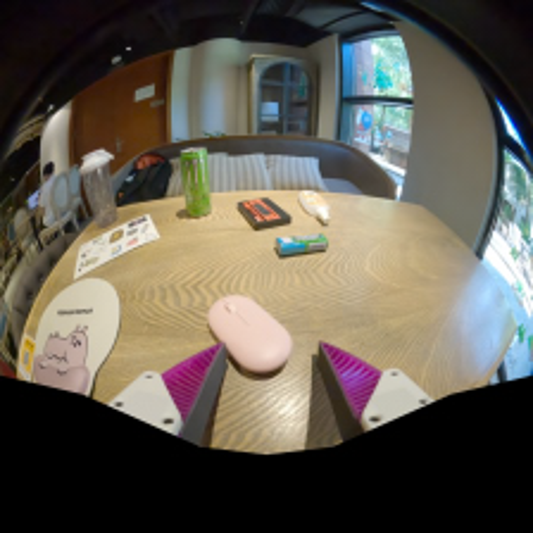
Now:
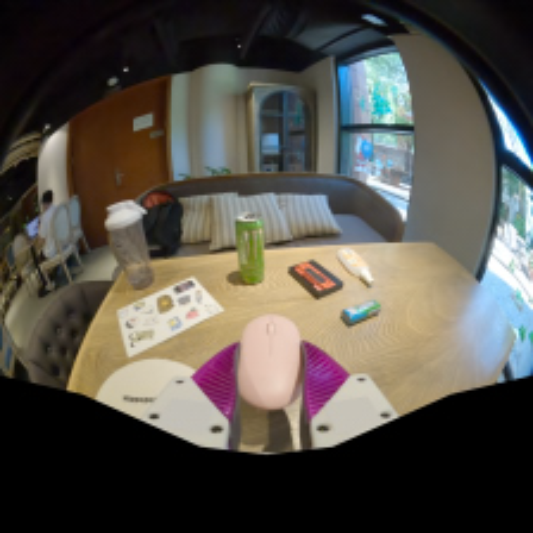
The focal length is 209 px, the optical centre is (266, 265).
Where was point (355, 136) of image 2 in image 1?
[356, 108]
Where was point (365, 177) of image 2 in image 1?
[364, 147]
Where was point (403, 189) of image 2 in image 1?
[402, 161]
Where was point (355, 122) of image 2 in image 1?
[357, 94]
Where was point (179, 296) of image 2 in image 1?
[130, 229]
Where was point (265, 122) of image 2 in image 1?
[265, 91]
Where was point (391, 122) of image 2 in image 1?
[392, 95]
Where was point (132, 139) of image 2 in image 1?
[132, 109]
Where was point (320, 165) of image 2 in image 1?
[319, 134]
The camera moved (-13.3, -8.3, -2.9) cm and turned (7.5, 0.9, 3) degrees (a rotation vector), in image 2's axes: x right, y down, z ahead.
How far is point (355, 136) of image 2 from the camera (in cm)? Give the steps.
In image 1: (356, 108)
Lens distortion: too large to triangulate
Estimated depth ≈ 180.1 cm
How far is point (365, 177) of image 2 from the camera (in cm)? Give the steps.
In image 1: (364, 147)
Lens distortion: too large to triangulate
Estimated depth ≈ 186.4 cm
